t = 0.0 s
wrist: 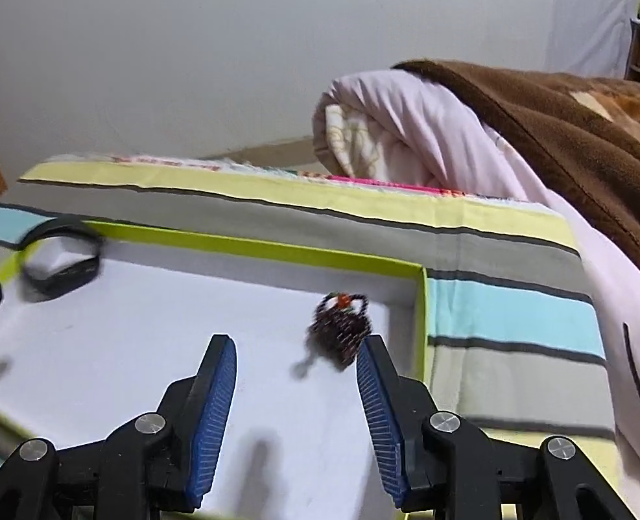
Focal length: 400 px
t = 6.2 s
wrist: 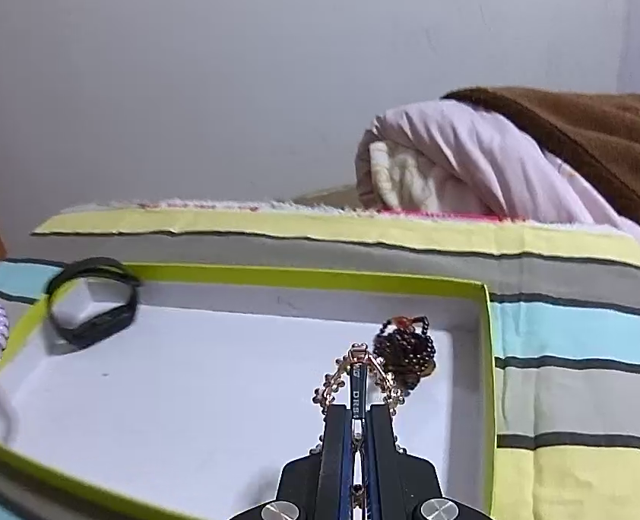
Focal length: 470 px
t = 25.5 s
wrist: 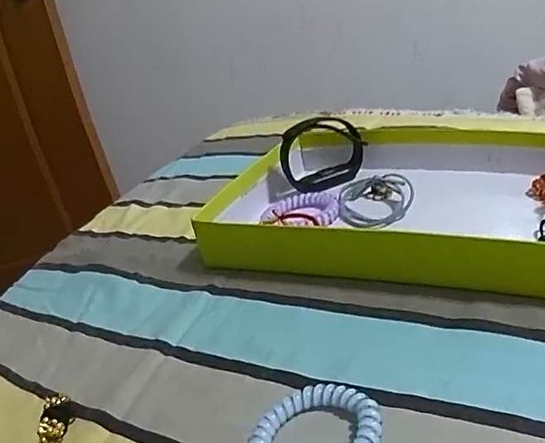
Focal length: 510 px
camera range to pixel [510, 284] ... 8.8 inches
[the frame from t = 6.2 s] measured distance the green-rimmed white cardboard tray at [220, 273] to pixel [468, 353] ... 6.1 inches
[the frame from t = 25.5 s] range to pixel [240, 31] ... 51.4 inches
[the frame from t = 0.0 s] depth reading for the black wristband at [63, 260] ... 10.7 inches
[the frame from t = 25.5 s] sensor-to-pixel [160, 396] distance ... 9.2 inches
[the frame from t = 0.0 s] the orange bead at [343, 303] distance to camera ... 8.4 inches
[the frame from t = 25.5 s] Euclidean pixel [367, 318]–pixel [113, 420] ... 5.4 inches
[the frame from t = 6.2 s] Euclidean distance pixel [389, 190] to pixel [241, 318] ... 15.3 inches
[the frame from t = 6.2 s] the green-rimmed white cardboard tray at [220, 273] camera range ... 11.2 inches
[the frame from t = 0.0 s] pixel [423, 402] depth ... 3.5 inches
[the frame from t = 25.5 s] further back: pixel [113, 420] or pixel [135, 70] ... pixel [135, 70]
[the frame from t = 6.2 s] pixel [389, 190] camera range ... 24.5 inches
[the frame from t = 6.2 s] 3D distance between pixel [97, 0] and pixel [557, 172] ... 44.7 inches
